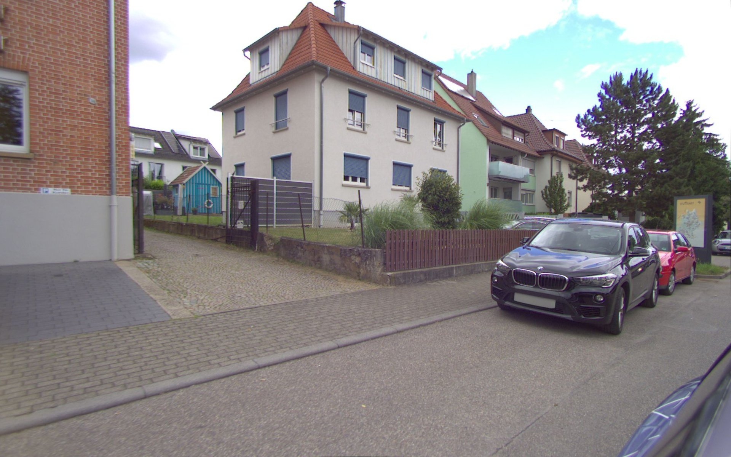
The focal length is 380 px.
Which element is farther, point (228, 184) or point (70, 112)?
point (228, 184)

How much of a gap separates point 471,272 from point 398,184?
10.6 meters

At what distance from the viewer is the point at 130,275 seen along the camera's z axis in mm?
7280

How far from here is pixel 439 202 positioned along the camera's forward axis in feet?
36.1

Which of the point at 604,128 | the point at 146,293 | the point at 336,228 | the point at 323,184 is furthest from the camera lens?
the point at 604,128

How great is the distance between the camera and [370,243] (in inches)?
347

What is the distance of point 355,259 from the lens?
850 cm

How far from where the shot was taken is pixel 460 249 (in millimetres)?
9859

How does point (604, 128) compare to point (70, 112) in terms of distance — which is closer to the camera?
point (70, 112)

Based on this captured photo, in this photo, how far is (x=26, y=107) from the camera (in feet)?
26.1

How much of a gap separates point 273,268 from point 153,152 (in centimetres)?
3924

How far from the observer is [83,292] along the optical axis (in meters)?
5.96

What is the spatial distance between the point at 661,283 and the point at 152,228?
62.1 ft

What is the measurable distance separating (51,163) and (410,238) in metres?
7.91

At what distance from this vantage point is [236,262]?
9575mm

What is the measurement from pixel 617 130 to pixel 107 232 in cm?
3066

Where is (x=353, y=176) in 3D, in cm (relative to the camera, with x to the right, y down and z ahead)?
(-38, -242, 1994)

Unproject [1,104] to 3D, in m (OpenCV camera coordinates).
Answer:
(-10.32, -3.30, 10.87)

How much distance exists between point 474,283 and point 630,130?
2640 cm

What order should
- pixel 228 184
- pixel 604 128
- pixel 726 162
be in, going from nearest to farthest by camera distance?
1. pixel 228 184
2. pixel 604 128
3. pixel 726 162

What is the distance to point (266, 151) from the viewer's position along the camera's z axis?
729 inches

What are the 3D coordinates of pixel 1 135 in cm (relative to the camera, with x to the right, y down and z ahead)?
(-1034, -247, 1088)

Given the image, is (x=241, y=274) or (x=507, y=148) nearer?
(x=241, y=274)
